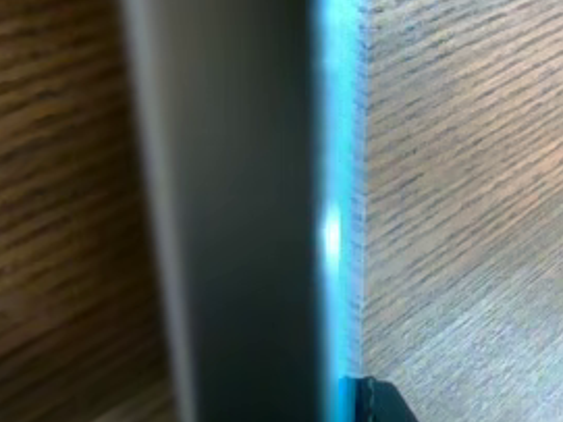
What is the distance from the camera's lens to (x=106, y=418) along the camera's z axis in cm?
9.5

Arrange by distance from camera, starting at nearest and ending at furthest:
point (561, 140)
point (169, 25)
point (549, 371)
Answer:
1. point (169, 25)
2. point (561, 140)
3. point (549, 371)

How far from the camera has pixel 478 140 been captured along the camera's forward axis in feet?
0.423

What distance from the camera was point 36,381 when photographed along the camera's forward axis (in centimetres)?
8.5

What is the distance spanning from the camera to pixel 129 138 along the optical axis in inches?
3.16

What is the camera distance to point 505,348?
0.567 ft

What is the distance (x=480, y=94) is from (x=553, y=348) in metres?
0.104

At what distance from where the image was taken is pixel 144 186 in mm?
83

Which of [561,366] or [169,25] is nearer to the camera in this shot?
[169,25]

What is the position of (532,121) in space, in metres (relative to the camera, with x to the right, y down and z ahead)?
(0.054, -0.019, 0.140)

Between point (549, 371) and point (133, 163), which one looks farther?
point (549, 371)

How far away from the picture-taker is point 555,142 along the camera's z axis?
150 mm

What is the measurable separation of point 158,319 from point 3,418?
0.022m

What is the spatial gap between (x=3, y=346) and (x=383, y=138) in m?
0.063

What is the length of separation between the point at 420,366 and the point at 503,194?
4.2 cm

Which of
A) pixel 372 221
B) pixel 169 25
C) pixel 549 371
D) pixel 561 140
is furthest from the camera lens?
pixel 549 371

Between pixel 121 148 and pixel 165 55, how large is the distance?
0.015m

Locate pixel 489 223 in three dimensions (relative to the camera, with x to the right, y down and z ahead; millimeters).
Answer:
(45, 3, 144)

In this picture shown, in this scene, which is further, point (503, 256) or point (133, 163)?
point (503, 256)

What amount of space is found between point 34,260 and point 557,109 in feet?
0.376

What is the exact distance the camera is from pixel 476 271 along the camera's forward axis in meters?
0.147

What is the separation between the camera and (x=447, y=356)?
0.153 m

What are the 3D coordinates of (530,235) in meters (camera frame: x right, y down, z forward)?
(0.060, 0.006, 0.159)
